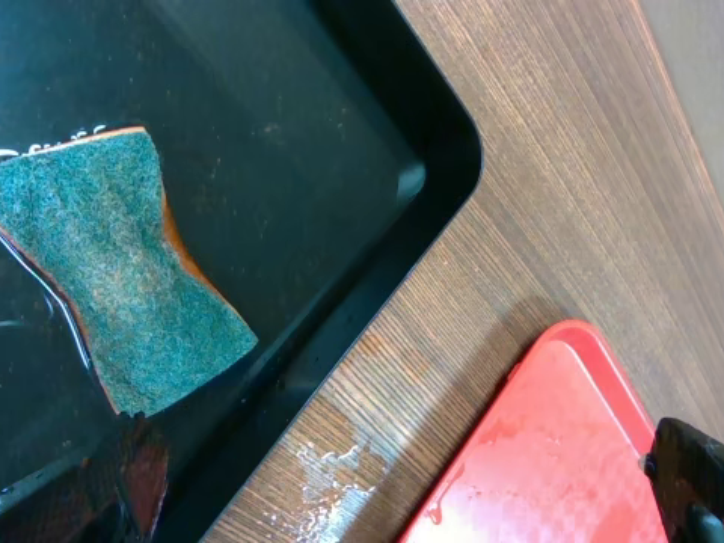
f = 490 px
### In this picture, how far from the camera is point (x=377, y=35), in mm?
217

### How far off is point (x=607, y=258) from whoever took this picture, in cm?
34.5

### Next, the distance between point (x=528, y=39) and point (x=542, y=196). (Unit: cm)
10.0

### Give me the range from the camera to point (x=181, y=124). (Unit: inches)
7.8

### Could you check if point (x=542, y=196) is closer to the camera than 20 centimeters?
no

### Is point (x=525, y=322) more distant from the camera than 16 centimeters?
yes

